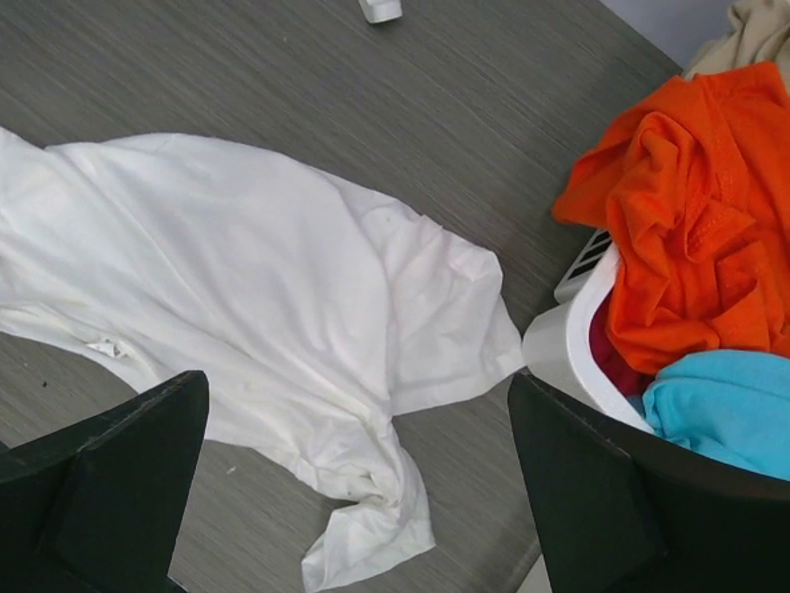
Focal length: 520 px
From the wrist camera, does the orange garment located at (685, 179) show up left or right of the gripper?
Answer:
Horizontally, the orange garment located at (685, 179) is offset from the gripper to the right.
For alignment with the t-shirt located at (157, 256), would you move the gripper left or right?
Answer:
Horizontally, the t-shirt located at (157, 256) is offset from the gripper to the left.
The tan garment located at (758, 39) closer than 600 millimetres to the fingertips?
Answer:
yep
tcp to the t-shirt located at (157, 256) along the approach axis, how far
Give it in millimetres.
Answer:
The along-axis distance from the fingertips to the t-shirt located at (157, 256) works out to 240 millimetres.
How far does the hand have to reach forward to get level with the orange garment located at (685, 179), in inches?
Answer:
In the gripper's forward direction, the gap from the tips to the orange garment located at (685, 179) measures 7.6 inches.
